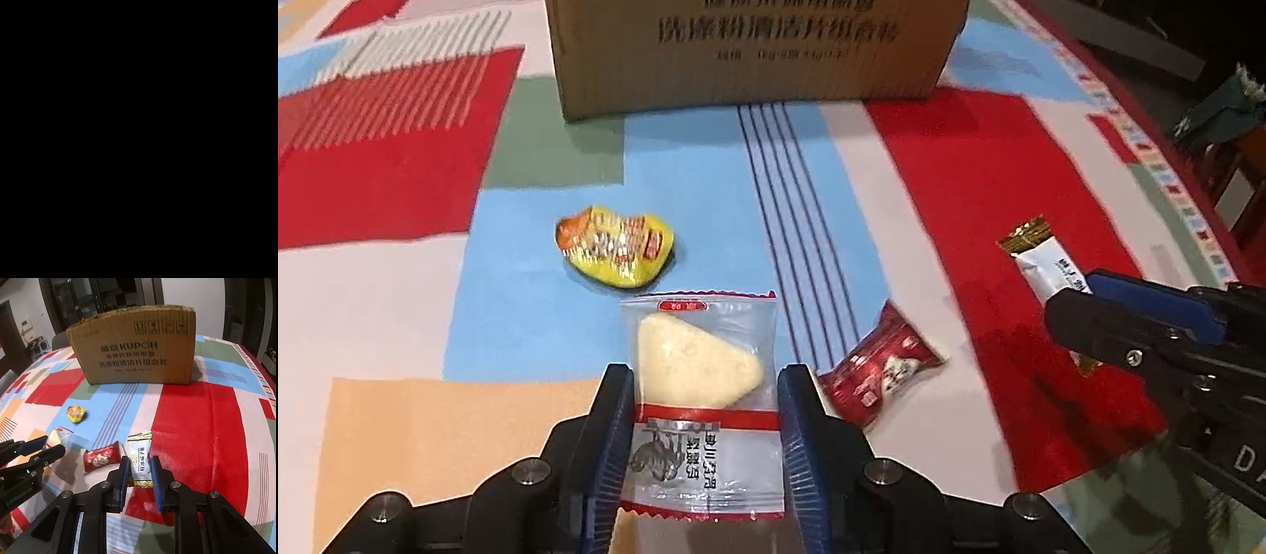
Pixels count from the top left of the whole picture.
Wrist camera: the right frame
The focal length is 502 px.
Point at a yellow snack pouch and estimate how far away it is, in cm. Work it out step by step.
Location: (616, 248)
Edges: (555, 238), (671, 258)
Apparent span = √((671 − 555)² + (258 − 238)²) = 118 px
True span ≈ 4.7 cm
Depth = focal length × true span ÷ apparent span = 502 × 4.7 ÷ 118 = 20.0 cm
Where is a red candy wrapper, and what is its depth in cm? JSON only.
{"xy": [878, 374], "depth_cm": 16.1}
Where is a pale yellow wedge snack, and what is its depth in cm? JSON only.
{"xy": [701, 374], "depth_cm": 11.8}
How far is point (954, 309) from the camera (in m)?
0.201
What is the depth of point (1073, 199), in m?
0.254
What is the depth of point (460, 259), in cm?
20.2
